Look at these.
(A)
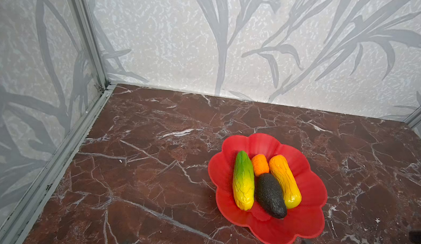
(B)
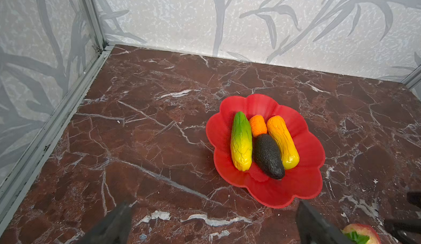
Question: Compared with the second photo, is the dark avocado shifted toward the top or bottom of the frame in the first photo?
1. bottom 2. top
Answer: 1. bottom

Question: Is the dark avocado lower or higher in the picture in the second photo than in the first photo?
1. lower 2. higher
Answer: 2. higher

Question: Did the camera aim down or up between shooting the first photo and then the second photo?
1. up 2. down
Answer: 2. down

